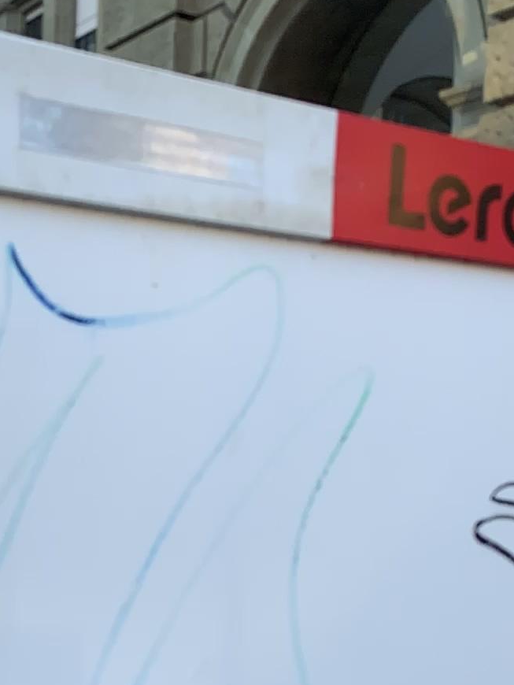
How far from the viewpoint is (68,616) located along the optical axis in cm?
126

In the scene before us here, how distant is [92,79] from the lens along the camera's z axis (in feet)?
4.34

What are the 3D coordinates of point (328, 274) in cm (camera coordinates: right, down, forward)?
(9, -8, 150)

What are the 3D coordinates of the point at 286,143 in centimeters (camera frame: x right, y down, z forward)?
(3, -23, 145)

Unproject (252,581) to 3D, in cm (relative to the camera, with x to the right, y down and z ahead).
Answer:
(-1, 27, 140)

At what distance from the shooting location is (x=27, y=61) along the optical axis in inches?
50.9

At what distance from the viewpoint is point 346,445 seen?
1509 millimetres

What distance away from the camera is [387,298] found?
1565 mm

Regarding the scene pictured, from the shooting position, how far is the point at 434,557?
160 cm

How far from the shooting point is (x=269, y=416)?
1.44 meters

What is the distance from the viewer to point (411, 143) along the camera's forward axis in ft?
5.30

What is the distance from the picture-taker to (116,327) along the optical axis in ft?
4.32
